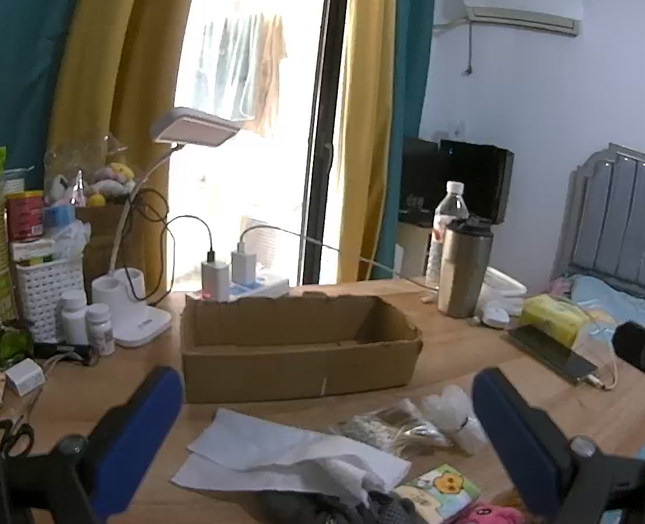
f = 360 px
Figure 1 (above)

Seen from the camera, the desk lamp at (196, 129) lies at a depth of 35 cm.
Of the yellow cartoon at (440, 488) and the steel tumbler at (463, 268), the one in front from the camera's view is the yellow cartoon.
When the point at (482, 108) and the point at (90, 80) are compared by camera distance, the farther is the point at (482, 108).
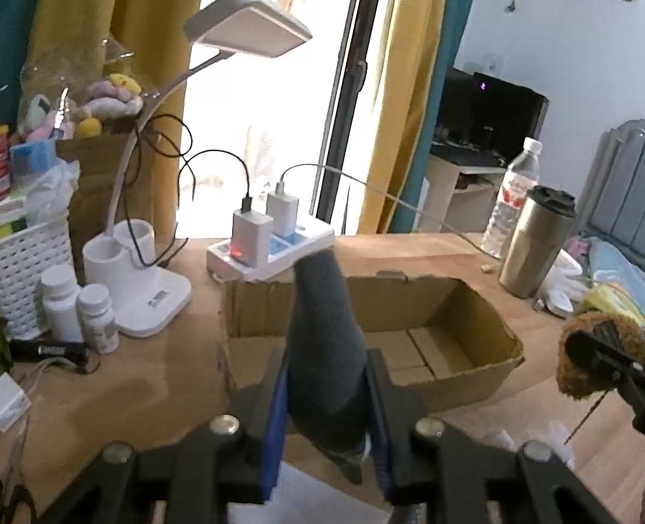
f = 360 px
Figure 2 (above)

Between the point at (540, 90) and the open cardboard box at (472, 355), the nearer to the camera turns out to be the open cardboard box at (472, 355).
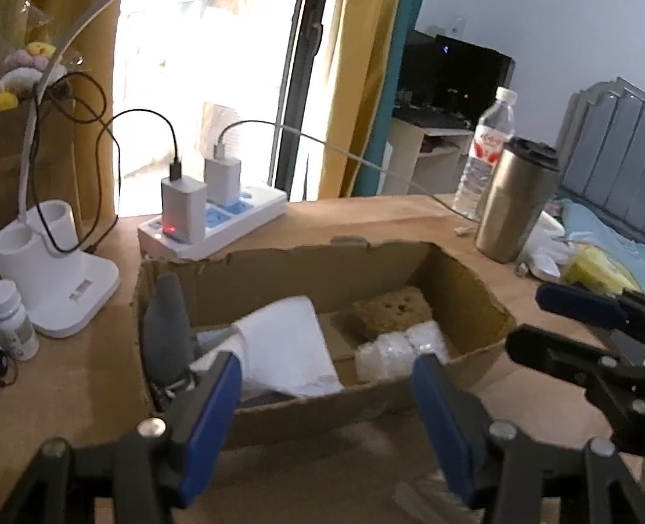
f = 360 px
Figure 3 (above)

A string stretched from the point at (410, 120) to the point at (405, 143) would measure 10 cm.
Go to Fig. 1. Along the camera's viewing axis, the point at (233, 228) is 204 cm out.
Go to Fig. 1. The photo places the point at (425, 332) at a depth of 54 cm.
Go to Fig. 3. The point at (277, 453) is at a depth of 20 cm.
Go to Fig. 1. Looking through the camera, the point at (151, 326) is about 45 cm away.
